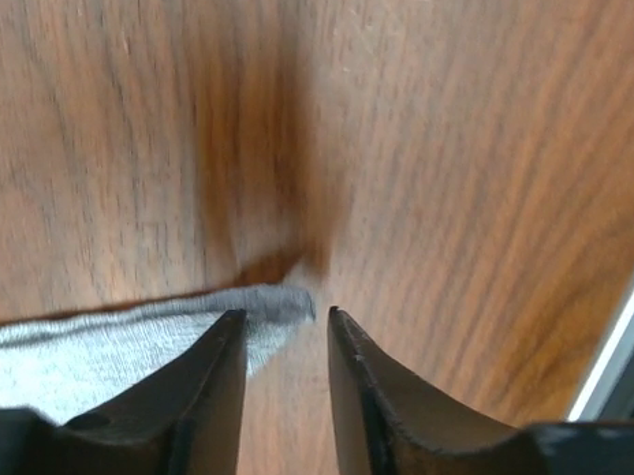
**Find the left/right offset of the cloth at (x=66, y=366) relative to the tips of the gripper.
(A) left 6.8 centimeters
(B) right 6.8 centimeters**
A

